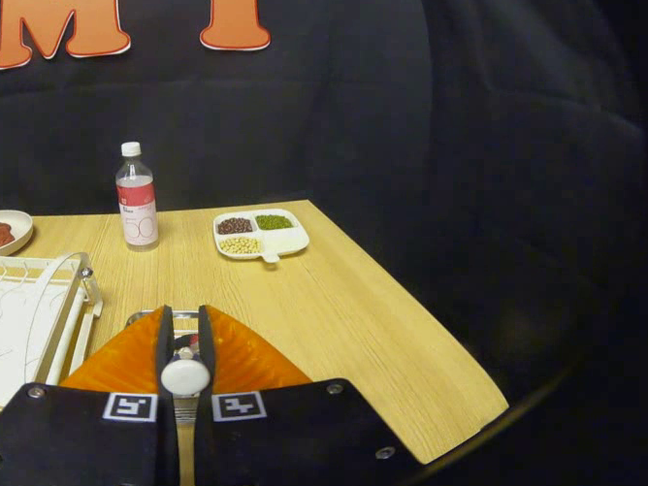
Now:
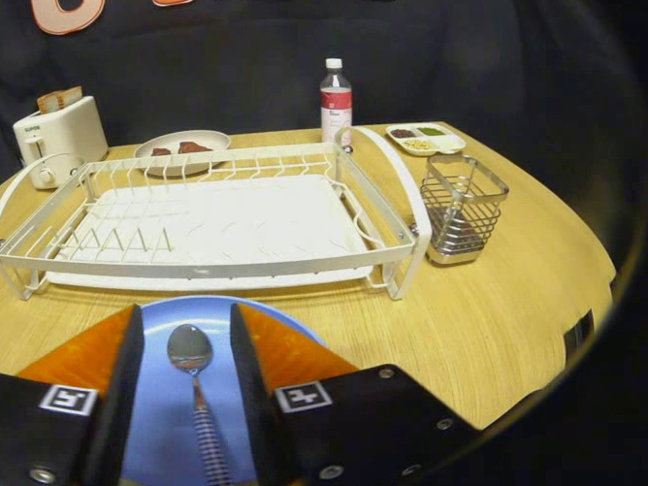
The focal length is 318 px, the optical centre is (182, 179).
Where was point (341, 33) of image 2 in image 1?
[188, 98]
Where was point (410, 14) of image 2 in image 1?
[280, 69]
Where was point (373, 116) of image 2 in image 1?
[221, 196]
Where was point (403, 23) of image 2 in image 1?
[268, 82]
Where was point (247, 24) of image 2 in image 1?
[81, 90]
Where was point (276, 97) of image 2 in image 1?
[106, 172]
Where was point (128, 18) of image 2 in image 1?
out of view
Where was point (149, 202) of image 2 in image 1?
out of view
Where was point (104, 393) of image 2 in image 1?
on the gripper
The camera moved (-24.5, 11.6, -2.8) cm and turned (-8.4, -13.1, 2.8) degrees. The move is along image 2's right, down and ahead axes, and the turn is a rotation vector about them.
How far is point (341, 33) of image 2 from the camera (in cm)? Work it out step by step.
Same point in image 1: (188, 98)
Lens distortion: too large to triangulate
Estimated depth ≈ 61.9 cm
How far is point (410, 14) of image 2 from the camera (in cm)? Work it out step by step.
Same point in image 1: (280, 69)
Lens distortion: too large to triangulate
Estimated depth ≈ 53.4 cm
